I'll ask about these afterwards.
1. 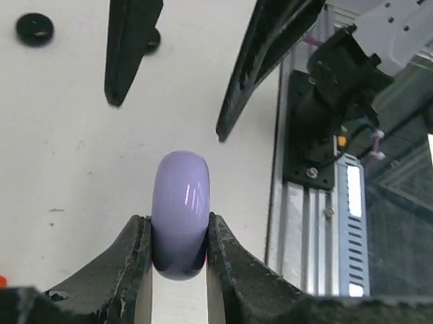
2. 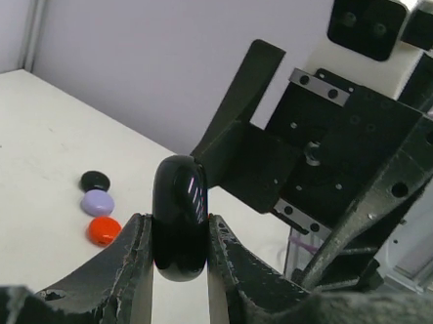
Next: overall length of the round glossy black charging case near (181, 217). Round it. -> ~5 centimeters
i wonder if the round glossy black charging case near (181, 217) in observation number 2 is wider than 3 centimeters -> No
